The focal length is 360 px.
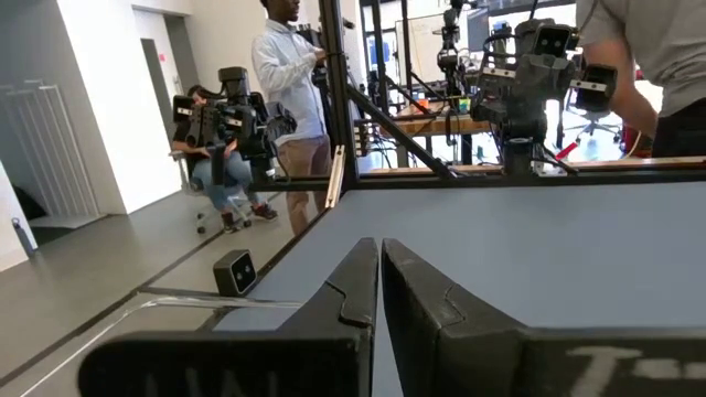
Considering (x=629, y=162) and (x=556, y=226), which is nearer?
(x=556, y=226)

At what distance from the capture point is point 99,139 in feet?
12.598

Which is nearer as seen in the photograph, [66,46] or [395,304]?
[395,304]

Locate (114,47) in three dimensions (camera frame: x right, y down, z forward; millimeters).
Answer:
(-2659, -1709, 4010)

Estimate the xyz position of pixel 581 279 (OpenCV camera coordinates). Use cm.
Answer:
(26.6, 9.1, 41.2)

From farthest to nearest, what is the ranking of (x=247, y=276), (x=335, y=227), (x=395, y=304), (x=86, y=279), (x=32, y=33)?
(x=32, y=33)
(x=86, y=279)
(x=335, y=227)
(x=247, y=276)
(x=395, y=304)

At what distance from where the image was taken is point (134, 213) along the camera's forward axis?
410.6 cm

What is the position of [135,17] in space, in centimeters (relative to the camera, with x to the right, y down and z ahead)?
(-261.2, -221.4, 432.0)

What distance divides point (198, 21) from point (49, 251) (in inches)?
127.09

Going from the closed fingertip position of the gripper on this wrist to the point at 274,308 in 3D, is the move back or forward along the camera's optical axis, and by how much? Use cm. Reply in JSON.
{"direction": "forward", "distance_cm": 29.8}

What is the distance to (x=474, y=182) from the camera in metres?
0.788

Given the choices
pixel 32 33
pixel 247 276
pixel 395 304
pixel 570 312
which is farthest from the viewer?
pixel 32 33

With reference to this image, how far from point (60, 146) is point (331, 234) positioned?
4564mm

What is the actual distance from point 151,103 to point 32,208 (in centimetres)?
180.9

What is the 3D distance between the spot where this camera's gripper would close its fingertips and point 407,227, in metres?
0.523

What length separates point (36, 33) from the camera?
11.768 ft

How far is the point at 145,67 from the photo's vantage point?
4.384 meters

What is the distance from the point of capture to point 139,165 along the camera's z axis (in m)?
4.246

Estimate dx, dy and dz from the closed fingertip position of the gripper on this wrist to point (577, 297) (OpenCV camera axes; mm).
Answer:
(232, 85, 274)

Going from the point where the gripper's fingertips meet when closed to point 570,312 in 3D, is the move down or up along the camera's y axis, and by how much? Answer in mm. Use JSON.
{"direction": "down", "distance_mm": 96}

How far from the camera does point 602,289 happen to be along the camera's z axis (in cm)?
39.0

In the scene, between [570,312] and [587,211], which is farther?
[587,211]

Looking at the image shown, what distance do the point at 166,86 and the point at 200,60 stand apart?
567mm

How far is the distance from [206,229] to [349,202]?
2.674 meters

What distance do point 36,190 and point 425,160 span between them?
495.5 centimetres

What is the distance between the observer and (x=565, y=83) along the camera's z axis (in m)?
0.507

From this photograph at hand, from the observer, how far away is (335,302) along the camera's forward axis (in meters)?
0.068
